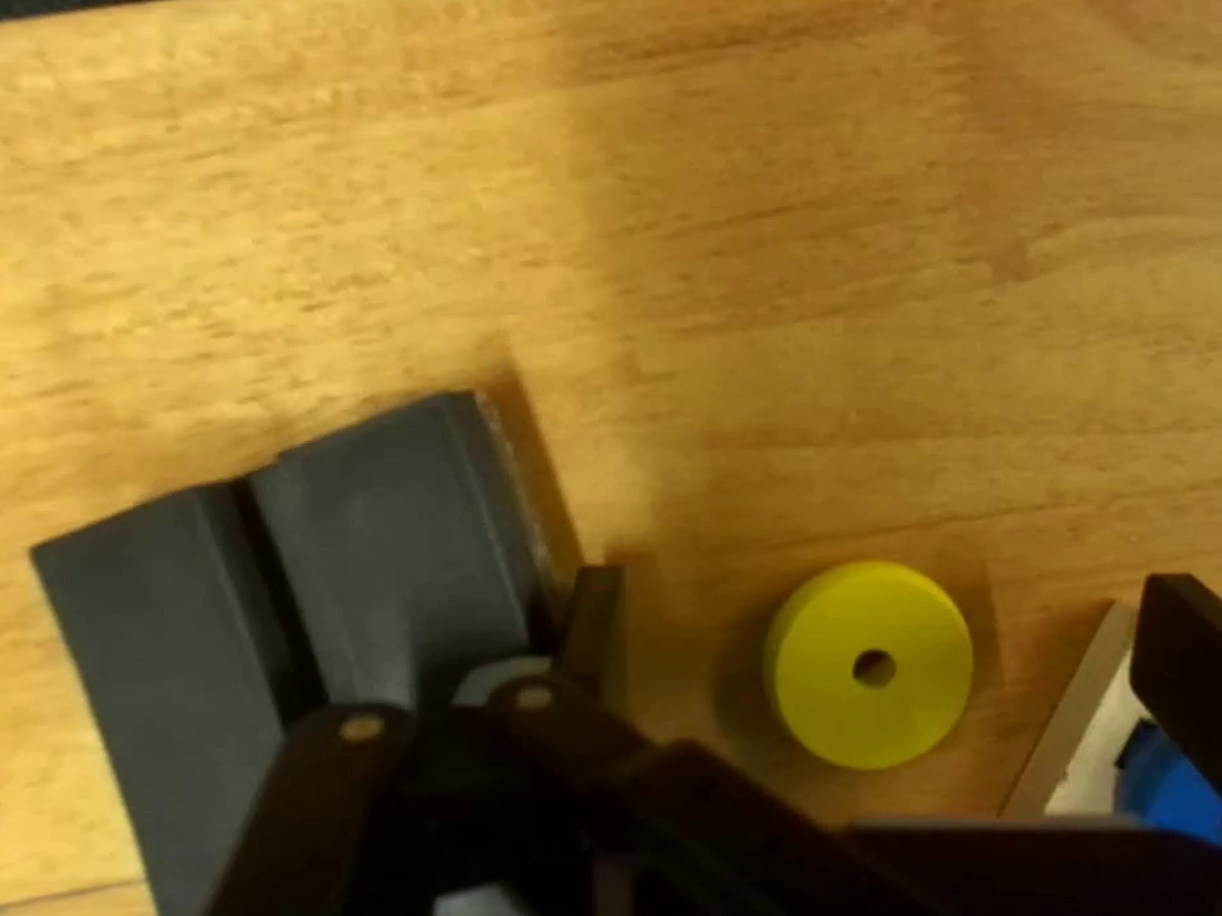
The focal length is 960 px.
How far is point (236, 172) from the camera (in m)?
0.16
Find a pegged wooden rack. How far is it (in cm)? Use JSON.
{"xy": [1091, 777], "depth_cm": 17.1}
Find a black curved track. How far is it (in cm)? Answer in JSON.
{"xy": [383, 563], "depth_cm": 14.5}
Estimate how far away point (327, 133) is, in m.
0.16
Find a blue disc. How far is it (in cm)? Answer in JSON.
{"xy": [1170, 793], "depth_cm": 16.2}
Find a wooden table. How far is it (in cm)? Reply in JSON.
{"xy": [911, 263], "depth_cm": 16.9}
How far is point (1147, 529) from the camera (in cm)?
18.1
